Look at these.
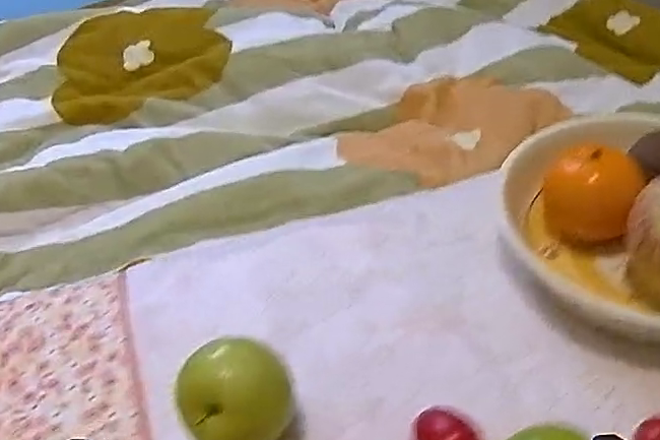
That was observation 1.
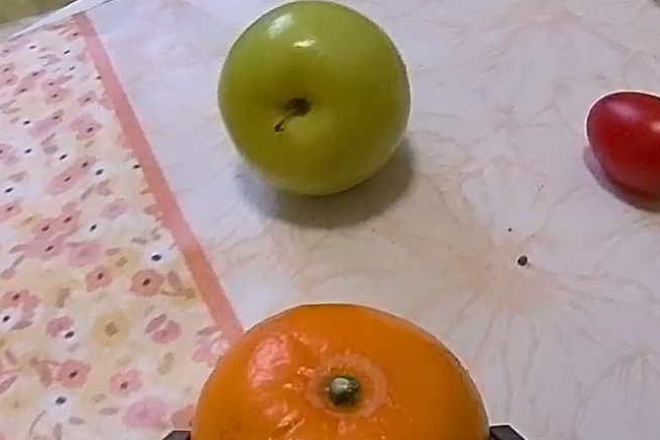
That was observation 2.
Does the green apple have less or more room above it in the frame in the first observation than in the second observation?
More.

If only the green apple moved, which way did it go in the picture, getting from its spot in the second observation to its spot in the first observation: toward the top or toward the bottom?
Toward the bottom.

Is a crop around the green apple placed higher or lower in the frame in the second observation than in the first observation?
Higher.

